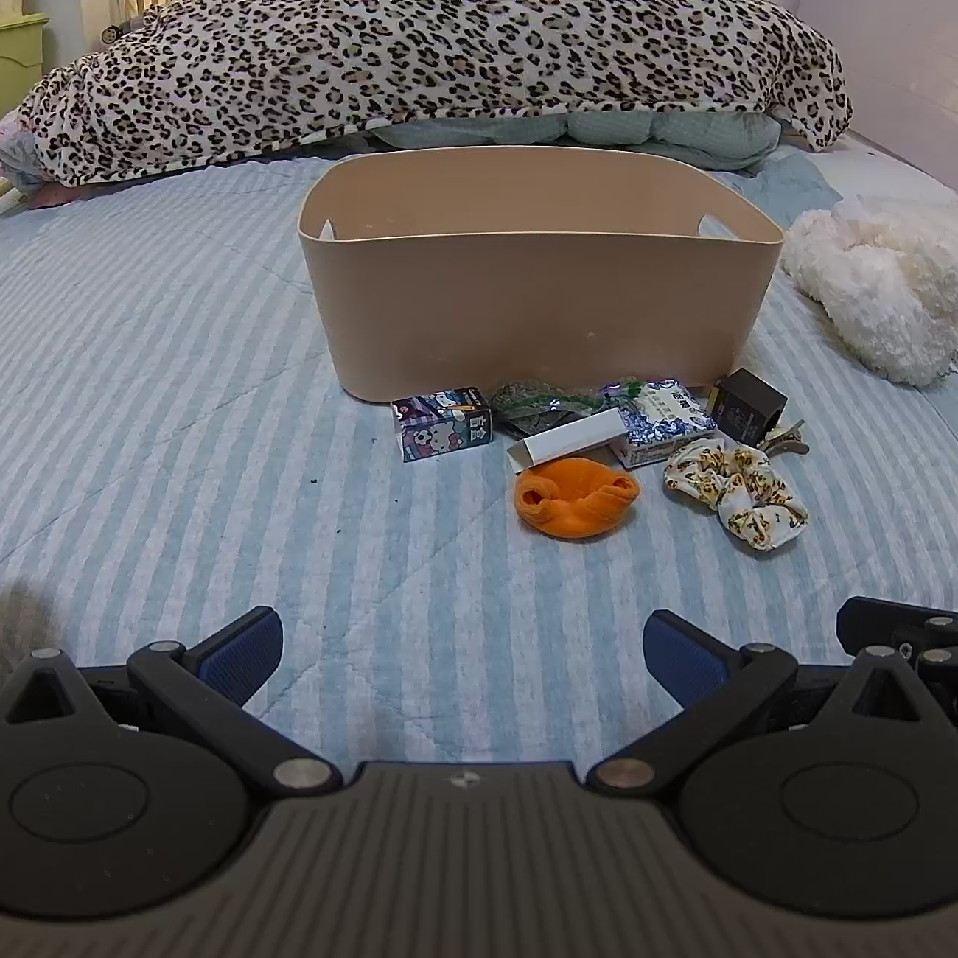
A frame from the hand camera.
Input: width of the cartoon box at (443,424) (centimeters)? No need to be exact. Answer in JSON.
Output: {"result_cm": 3}
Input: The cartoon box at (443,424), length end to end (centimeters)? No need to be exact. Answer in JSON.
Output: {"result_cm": 5}
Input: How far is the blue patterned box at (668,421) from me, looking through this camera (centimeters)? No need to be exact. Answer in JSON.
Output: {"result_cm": 29}
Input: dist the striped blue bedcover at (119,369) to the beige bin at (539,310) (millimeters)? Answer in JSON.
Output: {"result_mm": 316}
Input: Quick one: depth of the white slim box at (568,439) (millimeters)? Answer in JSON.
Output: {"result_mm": 274}
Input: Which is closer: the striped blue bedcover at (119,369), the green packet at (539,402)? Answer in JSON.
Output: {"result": "green packet"}
